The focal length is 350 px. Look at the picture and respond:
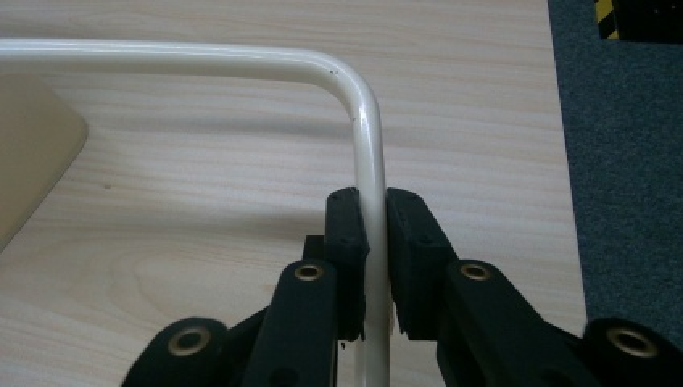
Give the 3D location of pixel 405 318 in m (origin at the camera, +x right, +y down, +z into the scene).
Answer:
(0.015, 0.028, 0.078)

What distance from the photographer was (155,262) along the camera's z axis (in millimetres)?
177

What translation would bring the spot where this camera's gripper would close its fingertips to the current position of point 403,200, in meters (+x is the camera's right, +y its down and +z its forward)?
(0.008, -0.006, -0.017)

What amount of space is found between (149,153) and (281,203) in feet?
0.291

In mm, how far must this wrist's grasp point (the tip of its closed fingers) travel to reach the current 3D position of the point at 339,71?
49

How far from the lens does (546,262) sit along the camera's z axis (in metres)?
0.164

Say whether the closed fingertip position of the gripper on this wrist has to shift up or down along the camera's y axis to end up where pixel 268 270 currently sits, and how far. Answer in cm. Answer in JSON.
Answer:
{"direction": "down", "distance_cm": 2.9}

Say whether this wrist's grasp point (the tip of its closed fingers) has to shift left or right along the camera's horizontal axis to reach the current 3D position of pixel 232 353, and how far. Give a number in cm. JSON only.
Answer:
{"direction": "left", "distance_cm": 2.8}

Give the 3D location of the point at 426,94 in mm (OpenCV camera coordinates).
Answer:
(52, -60, 210)

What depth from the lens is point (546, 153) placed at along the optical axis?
0.615 feet

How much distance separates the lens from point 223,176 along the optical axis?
7.69 inches

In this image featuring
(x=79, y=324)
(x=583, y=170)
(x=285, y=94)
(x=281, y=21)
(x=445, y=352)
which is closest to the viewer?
(x=445, y=352)

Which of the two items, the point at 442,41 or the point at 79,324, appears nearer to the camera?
the point at 79,324

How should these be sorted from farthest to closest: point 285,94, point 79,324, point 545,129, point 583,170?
point 583,170 > point 285,94 > point 545,129 > point 79,324

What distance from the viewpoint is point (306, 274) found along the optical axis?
73mm

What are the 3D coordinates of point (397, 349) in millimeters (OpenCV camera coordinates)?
(25, 68, 153)

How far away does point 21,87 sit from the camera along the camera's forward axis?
17.4cm

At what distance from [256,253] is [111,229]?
8.2cm

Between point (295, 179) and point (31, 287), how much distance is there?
0.144 metres

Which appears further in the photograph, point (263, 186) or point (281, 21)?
point (281, 21)

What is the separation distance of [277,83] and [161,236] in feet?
0.375

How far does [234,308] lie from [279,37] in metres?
0.179

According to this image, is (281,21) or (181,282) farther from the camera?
(281,21)

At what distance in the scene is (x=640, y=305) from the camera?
2.386 ft

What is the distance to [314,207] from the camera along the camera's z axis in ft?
0.603

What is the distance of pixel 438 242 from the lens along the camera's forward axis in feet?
0.250

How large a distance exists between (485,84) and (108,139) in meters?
0.232
